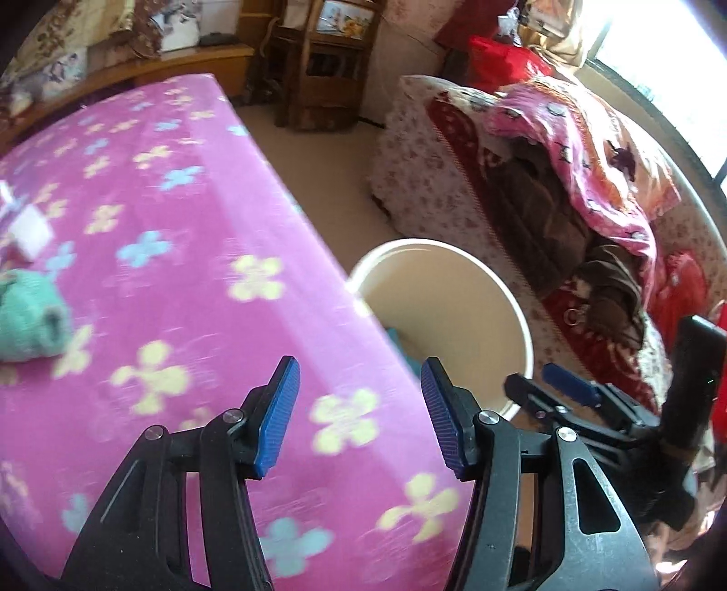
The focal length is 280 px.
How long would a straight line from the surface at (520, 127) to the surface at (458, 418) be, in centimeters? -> About 56.3 cm.
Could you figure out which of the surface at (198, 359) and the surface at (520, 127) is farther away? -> The surface at (520, 127).
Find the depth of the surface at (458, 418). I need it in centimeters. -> About 7.7 cm.
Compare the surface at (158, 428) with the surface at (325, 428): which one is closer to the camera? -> The surface at (158, 428).
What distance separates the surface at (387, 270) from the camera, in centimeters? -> About 38.4 cm.
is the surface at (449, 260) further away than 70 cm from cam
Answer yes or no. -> No.
